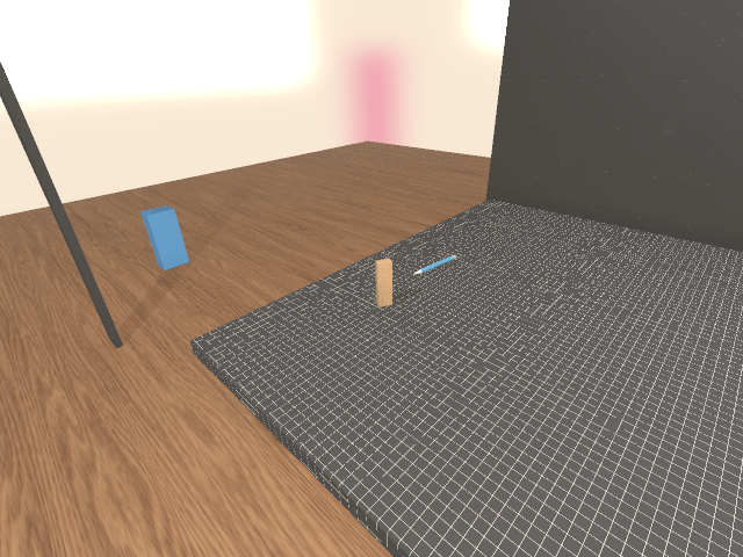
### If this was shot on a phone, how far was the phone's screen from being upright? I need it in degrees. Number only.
29

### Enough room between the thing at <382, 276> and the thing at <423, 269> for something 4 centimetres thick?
yep

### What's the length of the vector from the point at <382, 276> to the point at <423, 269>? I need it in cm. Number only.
15

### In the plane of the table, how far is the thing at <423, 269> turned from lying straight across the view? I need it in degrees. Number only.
38

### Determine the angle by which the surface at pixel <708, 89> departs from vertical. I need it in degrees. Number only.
0

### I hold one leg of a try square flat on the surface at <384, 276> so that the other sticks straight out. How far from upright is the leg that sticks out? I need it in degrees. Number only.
90

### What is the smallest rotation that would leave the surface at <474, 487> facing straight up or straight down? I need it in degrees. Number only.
0

